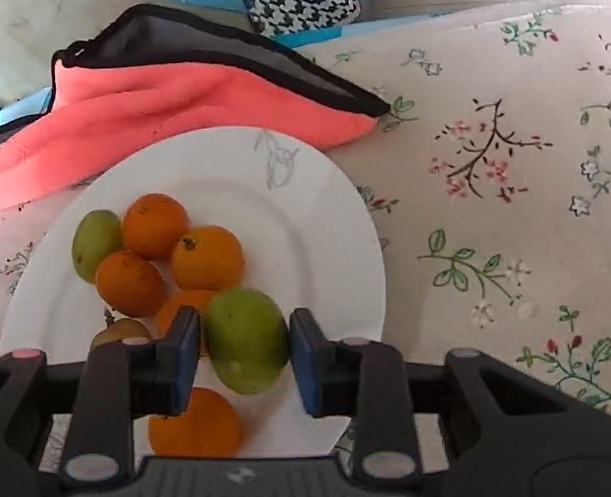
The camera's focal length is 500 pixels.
Okay, the green fruit at (x=247, y=338) versus the cloth at (x=551, y=185): which one's closer to the camera? Answer in a sentence. -> That would be the green fruit.
How far away does the plate at (x=314, y=205) sit from the point where this was shot (millimetres)? No need to be exact. Answer in a sentence. -> The plate at (x=314, y=205) sits about 213 millimetres away.
Has pixel (x=462, y=438) got more than 30 millimetres of space between it and the camera? Return a boolean. -> True
Pixel (x=185, y=152) or pixel (x=266, y=382), which one's closer? Answer in a sentence. -> That would be pixel (x=266, y=382).
From where the camera sits, does pixel (x=321, y=147) lie nearer than pixel (x=274, y=416)? Return a boolean. -> False
Please report the distance between the lens and pixel (x=191, y=414). In millimetres, please. No need to be exact. Tell me briefly. -> 163 millimetres.
Depth estimate for pixel (x=345, y=133), please. In millimetres, please. No need to be exact. Answer in a sentence. -> That's 228 millimetres.
